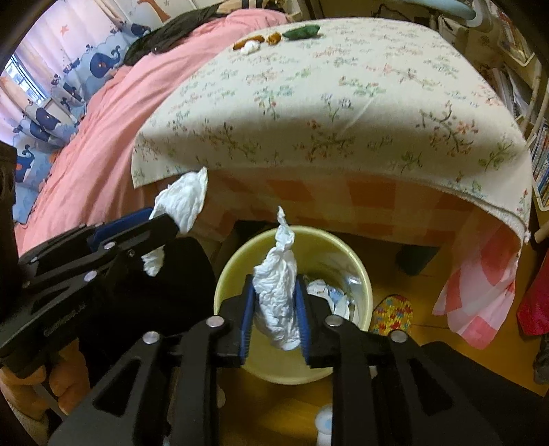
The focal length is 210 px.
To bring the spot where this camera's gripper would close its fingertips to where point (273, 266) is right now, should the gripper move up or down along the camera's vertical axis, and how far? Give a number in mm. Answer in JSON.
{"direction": "up", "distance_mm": 19}

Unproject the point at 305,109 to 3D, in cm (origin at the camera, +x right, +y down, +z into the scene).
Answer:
(2.6, -9.9, 15.2)

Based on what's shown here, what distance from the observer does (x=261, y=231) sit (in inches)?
21.33

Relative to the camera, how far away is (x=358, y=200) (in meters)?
0.251

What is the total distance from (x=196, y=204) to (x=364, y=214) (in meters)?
0.234

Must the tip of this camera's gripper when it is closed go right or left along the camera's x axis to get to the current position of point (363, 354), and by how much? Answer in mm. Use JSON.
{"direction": "right", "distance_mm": 28}

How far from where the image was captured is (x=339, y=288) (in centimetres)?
42.1

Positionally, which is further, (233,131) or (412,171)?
(233,131)

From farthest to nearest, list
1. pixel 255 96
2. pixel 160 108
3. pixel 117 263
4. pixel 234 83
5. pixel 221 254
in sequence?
pixel 221 254
pixel 160 108
pixel 234 83
pixel 255 96
pixel 117 263

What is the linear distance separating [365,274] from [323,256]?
120mm

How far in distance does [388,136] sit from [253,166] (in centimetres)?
15.1

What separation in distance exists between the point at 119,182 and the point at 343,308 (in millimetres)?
468

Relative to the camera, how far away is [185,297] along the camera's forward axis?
327mm

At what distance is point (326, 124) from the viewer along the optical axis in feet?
0.499

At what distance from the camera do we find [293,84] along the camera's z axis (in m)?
0.168

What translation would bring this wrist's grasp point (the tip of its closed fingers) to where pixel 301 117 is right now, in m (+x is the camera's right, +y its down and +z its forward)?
(0.022, -0.130, 0.027)

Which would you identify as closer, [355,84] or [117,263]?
[117,263]

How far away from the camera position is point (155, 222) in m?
0.110

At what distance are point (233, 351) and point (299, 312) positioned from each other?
35 mm

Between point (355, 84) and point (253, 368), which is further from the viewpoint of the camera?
point (253, 368)

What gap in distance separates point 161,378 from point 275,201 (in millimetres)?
308

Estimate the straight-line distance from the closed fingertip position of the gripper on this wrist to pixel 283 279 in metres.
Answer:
0.031

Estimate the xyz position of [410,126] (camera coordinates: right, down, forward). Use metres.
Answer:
(0.103, -0.079, 0.121)

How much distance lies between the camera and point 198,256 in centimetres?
38.0

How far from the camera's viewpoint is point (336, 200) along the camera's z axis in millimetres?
270

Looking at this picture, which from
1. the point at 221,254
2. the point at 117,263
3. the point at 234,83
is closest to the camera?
the point at 117,263

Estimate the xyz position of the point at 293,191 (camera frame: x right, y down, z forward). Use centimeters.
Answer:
(2.7, -5.4, 28.6)
